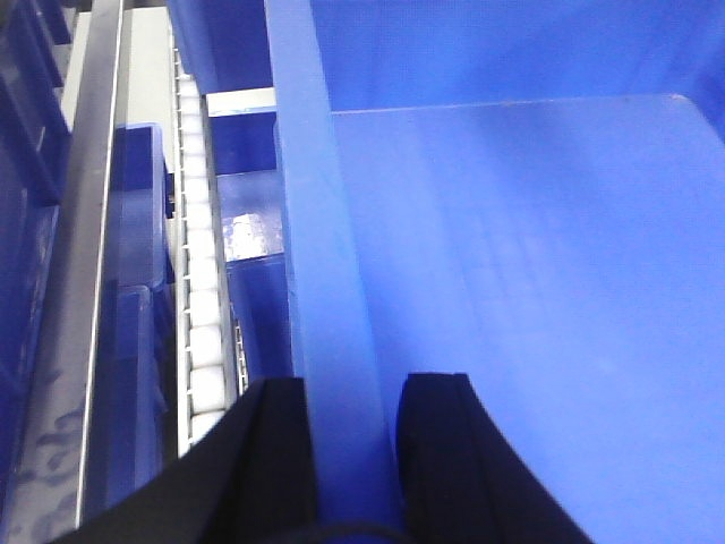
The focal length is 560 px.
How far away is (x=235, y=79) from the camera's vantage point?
22.71 inches

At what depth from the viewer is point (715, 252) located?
342mm

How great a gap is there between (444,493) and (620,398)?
24.1cm

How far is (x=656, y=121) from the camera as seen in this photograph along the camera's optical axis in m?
0.391

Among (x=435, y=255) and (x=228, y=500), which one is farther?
(x=435, y=255)

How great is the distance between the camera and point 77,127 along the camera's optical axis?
1.717ft

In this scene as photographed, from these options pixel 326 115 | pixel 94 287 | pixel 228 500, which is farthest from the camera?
pixel 94 287

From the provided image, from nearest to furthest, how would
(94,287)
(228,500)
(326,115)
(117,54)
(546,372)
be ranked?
(228,500), (326,115), (546,372), (94,287), (117,54)

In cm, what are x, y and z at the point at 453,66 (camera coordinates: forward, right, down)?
(35.8, 6.8, -11.6)

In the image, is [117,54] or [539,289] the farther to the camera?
[117,54]

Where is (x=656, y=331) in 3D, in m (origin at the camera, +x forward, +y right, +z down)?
(0.306, 0.168, 0.046)

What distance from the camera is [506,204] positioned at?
34.3 cm

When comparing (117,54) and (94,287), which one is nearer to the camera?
(94,287)

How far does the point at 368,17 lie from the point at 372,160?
8.5 cm

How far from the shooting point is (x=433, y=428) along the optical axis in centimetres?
9.1

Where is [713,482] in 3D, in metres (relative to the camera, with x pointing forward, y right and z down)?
(0.270, 0.177, 0.114)

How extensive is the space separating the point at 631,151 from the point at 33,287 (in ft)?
1.390

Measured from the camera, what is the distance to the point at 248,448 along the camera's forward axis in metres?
0.087

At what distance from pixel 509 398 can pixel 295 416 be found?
0.206m

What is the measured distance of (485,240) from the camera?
0.329m

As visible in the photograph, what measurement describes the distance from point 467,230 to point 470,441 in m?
0.254

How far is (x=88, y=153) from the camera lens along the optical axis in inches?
19.68
